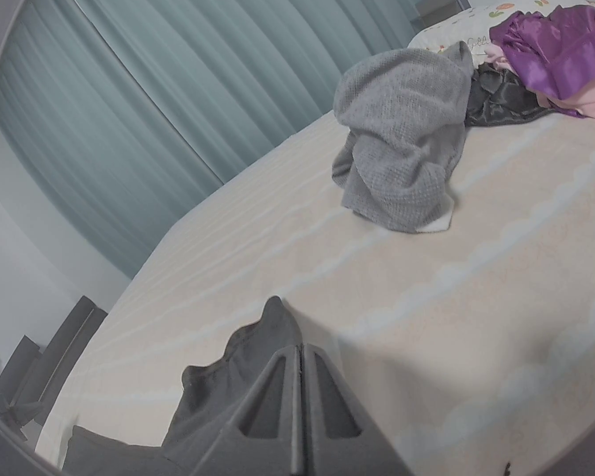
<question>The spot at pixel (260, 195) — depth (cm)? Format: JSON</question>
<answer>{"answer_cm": 53.4}</answer>
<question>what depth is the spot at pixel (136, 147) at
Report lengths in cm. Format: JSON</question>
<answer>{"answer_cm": 129.8}</answer>
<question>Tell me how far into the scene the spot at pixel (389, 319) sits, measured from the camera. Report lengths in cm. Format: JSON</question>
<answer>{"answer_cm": 13.9}</answer>
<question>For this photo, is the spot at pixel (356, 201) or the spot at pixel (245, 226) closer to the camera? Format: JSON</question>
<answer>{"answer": "spot at pixel (356, 201)"}</answer>
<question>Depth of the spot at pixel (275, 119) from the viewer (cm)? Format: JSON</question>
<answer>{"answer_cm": 121.8}</answer>
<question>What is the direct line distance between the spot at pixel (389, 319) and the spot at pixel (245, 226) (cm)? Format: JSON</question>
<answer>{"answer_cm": 34.6}</answer>
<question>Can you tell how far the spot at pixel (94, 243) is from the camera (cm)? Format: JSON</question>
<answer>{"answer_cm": 181.3}</answer>
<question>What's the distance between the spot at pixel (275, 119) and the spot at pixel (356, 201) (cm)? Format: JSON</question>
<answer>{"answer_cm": 121.2}</answer>
